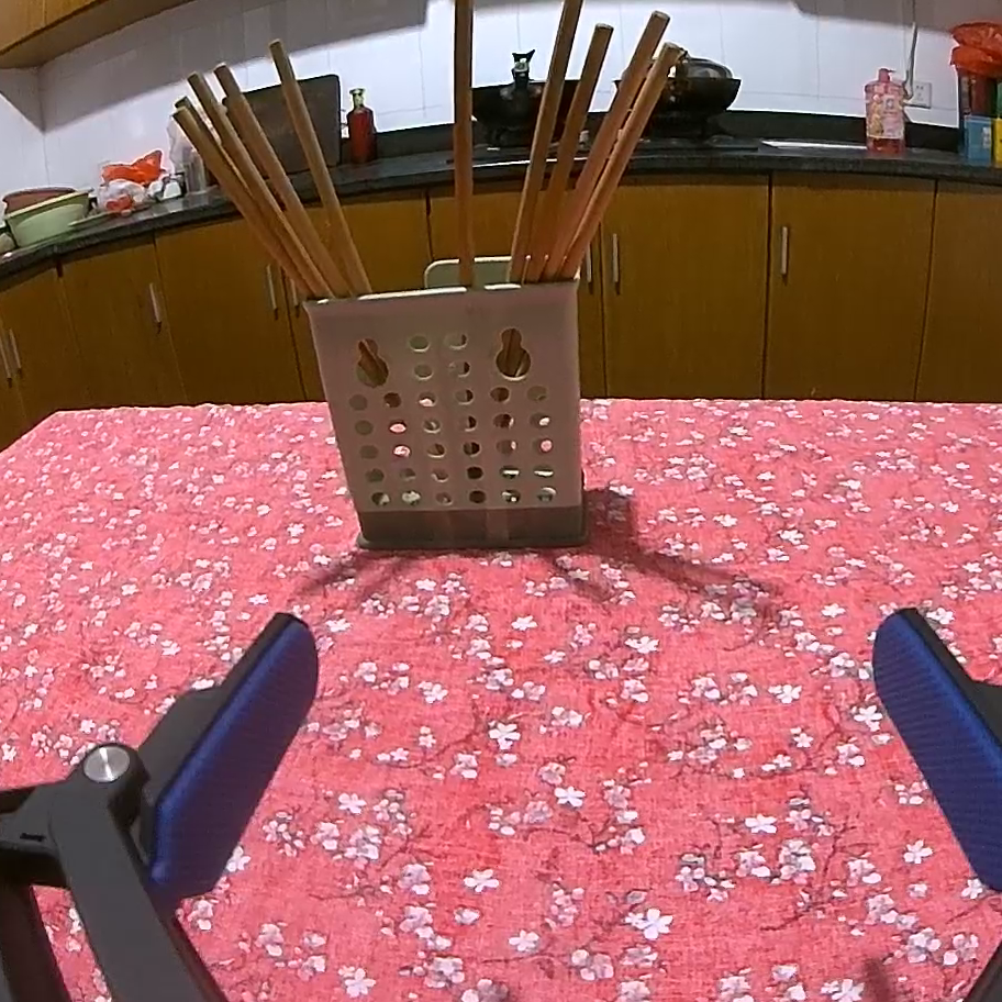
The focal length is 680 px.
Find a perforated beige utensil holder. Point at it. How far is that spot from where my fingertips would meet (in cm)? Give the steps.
Where the fingertips would meet: at (602, 620), depth ≈ 12.9 cm
Perforated beige utensil holder: at (456, 453), depth ≈ 33.7 cm
Ahead = object depth - fingertip depth = 33.7 - 12.9 = 20.8 cm
Right of the fingertips ≈ -7.2 cm
Down from the fingertips ≈ -2.7 cm
Straight-line distance = sqrt(ahead^2 + right^2 + down^2) = sqrt(20.8^2 + (-7.2)^2 + (-2.7)^2) = 22.2 cm
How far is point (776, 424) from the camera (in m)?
0.487
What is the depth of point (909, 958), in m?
0.146
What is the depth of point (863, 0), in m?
1.643
